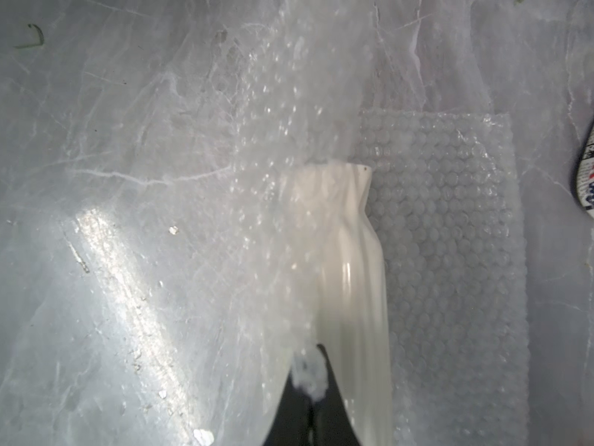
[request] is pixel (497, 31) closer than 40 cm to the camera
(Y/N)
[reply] Y
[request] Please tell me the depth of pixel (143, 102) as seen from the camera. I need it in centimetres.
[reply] Maybe 15.3 cm.
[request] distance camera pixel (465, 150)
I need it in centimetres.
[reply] Maybe 19.6 cm.
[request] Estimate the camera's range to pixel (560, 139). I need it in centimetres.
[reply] I'd say 21.6 cm.
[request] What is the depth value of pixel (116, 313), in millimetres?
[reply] About 149 mm from the camera.
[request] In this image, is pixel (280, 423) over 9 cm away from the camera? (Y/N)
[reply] N
